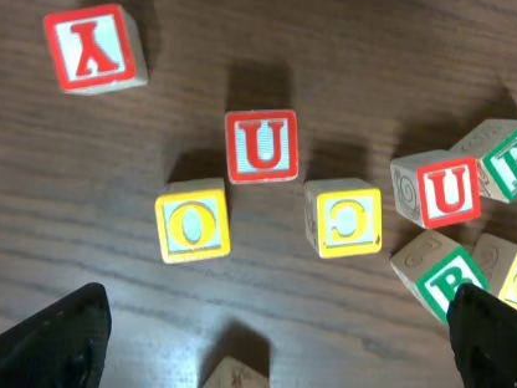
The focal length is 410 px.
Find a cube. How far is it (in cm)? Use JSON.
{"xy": [92, 34], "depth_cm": 15.9}
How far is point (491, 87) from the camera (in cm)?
22.0
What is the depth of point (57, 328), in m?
0.078
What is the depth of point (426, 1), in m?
0.209
